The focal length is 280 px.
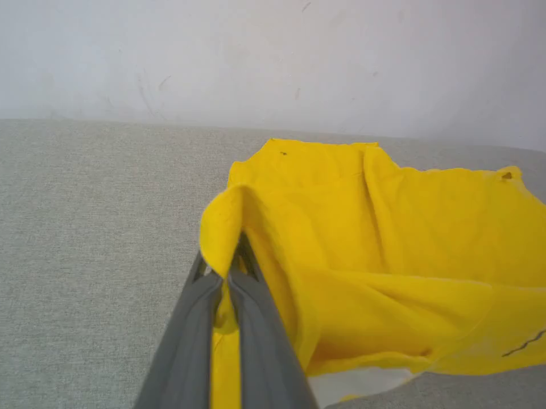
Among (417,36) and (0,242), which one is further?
(417,36)

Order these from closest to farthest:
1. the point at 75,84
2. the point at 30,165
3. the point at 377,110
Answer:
the point at 30,165, the point at 75,84, the point at 377,110

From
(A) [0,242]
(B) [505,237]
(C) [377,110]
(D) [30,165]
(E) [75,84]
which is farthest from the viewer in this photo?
(C) [377,110]

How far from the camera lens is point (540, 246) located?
12.60 inches

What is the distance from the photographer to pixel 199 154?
32.8 centimetres

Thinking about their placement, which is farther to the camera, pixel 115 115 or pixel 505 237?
pixel 115 115

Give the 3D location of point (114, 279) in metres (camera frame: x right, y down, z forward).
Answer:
(-0.123, 0.058, 0.200)

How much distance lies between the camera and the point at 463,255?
0.285 m

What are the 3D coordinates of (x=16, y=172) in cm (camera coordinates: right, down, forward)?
(-26.4, -3.4, 25.3)

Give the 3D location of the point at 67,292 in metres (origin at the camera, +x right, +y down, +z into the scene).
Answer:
(-0.153, 0.066, 0.186)

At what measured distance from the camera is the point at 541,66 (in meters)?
0.545

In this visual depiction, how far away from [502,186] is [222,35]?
1.419 ft

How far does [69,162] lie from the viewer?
277mm

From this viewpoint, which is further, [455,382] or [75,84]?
[75,84]

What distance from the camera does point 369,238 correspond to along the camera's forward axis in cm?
26.4

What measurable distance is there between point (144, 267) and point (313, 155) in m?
0.227

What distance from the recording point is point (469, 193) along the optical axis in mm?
351

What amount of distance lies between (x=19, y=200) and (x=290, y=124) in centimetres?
45.0

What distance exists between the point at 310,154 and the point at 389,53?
0.277 meters

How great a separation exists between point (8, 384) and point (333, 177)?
1.048ft

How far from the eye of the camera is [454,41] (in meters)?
0.486

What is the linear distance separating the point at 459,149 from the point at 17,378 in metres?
0.597

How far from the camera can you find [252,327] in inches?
2.57
